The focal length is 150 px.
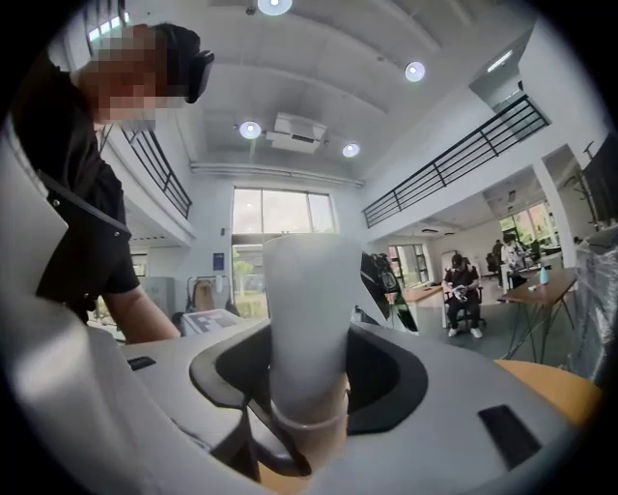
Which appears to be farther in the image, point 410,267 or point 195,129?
point 410,267

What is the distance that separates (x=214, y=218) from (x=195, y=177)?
1.999m

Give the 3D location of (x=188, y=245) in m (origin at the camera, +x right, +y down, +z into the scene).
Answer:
(-3.719, -0.034, 3.786)

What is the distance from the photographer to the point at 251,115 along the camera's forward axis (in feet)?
12.573

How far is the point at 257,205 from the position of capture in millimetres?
5518

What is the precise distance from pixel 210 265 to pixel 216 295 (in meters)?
0.981

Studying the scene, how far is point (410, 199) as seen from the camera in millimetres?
4532

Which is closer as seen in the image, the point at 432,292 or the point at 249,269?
the point at 432,292

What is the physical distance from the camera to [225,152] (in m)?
4.981

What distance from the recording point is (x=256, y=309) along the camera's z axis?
14.980 ft

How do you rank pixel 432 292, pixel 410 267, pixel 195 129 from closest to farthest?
pixel 432 292 < pixel 195 129 < pixel 410 267

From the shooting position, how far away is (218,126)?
3.860 m

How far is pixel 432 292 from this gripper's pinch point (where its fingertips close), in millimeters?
3275

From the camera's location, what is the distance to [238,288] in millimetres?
4522

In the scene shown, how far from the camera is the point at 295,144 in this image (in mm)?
4685

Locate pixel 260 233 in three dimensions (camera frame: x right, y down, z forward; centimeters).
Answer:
(-181.1, -47.6, 530.1)

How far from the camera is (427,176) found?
3.793 m

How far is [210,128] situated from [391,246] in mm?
9851

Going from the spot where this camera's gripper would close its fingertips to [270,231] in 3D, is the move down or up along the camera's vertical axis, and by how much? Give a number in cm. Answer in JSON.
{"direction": "up", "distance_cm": 61.6}

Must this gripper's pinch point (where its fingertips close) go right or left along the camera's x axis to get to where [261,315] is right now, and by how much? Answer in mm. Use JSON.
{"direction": "left", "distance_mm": 1610}

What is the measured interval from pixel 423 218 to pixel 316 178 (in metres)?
4.533

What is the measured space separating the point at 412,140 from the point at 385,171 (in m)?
1.694

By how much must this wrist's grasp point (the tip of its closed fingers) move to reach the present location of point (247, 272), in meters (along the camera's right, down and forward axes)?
(-2.097, 0.847, 4.681)

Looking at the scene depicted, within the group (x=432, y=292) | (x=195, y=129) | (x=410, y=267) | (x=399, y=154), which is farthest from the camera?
(x=410, y=267)

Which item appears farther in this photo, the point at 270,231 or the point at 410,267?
the point at 410,267

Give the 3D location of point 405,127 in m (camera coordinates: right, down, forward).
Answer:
(3.705, -4.569, 4.044)

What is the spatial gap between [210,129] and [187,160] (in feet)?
4.740
